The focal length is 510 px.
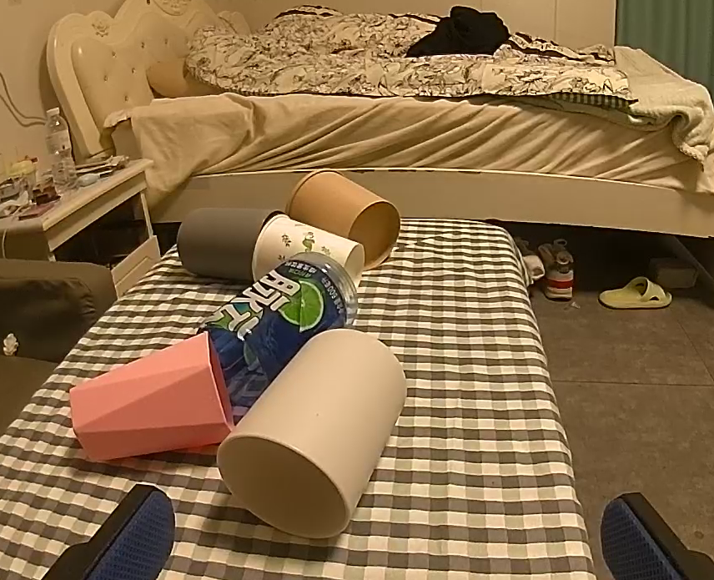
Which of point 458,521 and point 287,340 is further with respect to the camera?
point 287,340

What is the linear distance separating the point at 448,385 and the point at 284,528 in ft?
0.50

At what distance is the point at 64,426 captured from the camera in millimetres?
316

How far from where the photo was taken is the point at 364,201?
47.2 centimetres

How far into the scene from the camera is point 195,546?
9.16 inches

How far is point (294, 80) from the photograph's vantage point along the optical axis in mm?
1437

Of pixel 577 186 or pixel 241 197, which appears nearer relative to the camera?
pixel 577 186

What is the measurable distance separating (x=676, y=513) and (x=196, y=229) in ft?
2.94

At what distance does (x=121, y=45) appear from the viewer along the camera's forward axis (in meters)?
1.49

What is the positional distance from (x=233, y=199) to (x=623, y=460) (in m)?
1.18

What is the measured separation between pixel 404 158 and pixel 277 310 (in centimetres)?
106.6

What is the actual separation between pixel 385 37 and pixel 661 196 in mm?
1118

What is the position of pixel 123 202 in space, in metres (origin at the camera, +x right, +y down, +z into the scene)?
(-0.654, -0.256, 1.330)

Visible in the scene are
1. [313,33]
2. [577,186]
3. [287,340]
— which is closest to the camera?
[287,340]

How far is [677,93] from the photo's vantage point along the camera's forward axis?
112.9 centimetres

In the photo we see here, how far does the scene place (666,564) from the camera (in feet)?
0.23

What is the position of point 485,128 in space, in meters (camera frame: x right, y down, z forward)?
(0.321, -0.416, 1.243)

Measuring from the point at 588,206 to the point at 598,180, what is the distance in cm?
7.6

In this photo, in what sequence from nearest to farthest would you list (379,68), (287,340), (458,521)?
(458,521) < (287,340) < (379,68)

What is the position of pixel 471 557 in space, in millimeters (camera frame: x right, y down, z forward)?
(54, 127, 218)

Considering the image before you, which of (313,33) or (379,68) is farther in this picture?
(313,33)

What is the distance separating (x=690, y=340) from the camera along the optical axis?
3.968 ft

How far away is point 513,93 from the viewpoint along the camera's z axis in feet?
3.93
